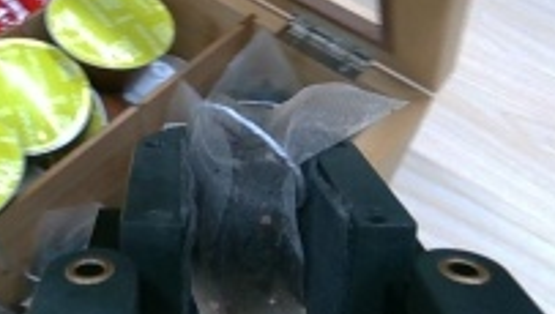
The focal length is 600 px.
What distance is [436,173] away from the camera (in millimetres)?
314

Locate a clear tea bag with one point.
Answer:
(252, 206)

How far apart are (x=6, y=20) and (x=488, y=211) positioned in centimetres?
23.9

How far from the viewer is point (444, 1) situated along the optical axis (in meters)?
0.16

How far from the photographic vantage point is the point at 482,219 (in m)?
0.30

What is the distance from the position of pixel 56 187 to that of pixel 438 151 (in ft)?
0.67

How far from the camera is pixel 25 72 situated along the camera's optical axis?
22.0 cm

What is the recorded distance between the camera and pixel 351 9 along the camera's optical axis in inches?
8.70

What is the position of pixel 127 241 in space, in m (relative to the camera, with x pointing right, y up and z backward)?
(-0.019, -0.010, -0.072)

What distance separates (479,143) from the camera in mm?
332

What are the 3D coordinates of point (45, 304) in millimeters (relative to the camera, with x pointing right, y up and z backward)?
(-25, -16, -60)

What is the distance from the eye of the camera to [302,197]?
8.6cm

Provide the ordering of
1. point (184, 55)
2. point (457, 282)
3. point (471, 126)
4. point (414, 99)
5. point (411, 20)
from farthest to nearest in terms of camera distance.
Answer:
point (471, 126)
point (184, 55)
point (414, 99)
point (411, 20)
point (457, 282)

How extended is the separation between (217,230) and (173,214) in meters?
0.01

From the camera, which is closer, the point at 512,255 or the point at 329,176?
the point at 329,176

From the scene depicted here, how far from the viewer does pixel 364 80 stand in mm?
239

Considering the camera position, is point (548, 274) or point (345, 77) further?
point (548, 274)

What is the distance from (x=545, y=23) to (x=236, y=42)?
246mm
